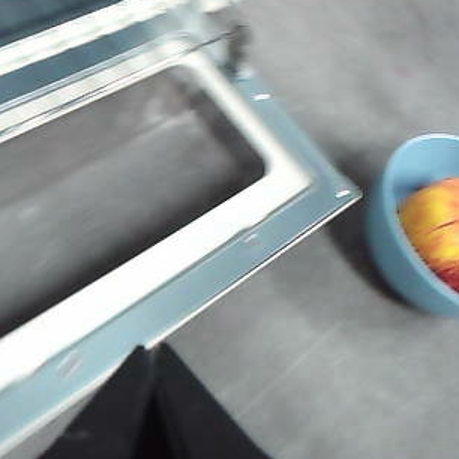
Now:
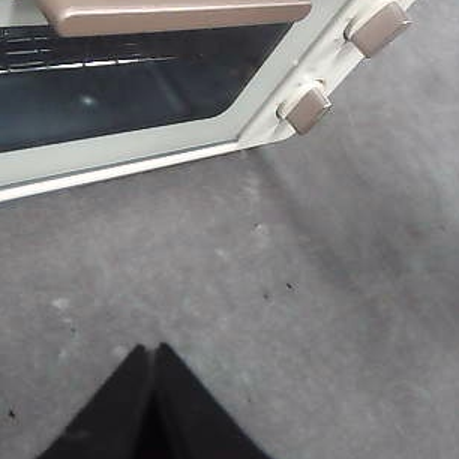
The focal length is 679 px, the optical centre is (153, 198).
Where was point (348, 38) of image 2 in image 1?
out of view
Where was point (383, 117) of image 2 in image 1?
out of view
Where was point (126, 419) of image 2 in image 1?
on the gripper
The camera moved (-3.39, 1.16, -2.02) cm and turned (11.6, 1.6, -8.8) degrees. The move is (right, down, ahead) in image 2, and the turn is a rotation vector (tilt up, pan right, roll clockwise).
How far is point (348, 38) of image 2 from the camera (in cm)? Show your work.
In image 1: out of view, so can't triangulate
Depth ≈ 42.0 cm
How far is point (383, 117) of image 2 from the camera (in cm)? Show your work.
In image 1: out of view, so can't triangulate
Depth ≈ 66.8 cm
